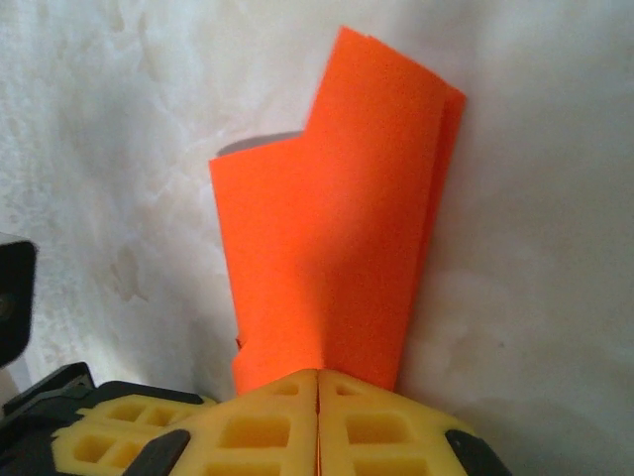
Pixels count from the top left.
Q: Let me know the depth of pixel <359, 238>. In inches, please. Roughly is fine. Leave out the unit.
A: 3
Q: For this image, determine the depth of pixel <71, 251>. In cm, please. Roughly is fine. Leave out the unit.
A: 26
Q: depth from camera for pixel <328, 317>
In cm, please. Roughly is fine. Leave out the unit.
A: 9
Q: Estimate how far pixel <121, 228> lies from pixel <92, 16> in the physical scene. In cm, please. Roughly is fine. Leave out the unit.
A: 9
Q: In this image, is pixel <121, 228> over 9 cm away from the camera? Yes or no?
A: yes
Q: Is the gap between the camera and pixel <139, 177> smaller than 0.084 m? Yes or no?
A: no
